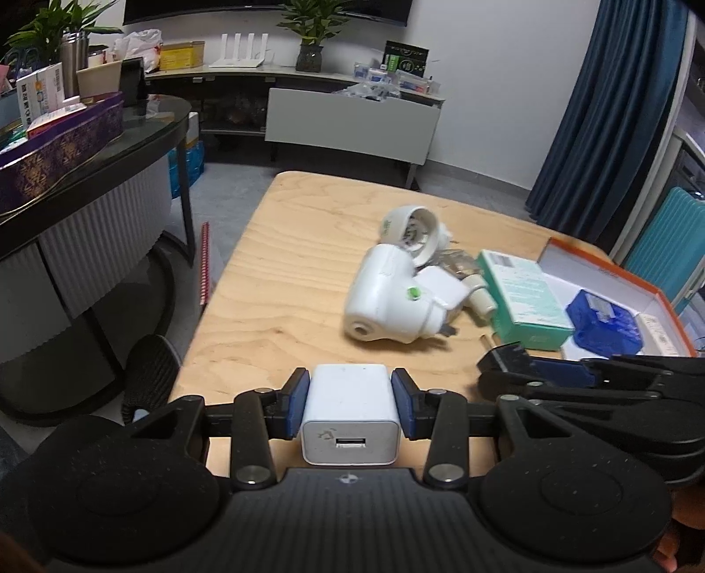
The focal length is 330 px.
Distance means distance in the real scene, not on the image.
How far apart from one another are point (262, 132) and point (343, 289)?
1.119 metres

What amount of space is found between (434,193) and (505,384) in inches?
53.69

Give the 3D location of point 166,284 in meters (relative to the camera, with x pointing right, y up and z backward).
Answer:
(-0.437, 0.041, -0.692)

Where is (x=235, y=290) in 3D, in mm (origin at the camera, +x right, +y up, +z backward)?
(-88, 9, -241)

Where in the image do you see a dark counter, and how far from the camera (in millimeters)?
[138,138], 315 millimeters

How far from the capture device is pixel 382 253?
0.217 meters

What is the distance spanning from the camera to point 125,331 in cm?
57.2

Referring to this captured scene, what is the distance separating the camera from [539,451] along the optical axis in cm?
6.0

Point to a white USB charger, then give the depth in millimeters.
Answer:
(351, 412), 113 millimeters

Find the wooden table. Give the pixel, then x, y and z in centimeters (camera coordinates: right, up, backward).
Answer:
(308, 247), at (-4.0, 5.0, -29.7)

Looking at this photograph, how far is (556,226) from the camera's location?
126.2 centimetres

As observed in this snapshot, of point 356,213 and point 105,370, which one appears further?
point 105,370

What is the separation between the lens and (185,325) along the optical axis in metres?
0.641

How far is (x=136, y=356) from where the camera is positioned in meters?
0.462

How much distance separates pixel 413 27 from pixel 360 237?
1391 millimetres

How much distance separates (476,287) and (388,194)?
209 millimetres

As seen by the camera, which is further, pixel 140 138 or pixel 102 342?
pixel 102 342

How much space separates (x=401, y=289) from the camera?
0.205m

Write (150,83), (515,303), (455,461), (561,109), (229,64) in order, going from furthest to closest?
(561,109) > (229,64) > (150,83) > (515,303) > (455,461)

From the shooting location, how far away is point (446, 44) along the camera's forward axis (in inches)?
43.50
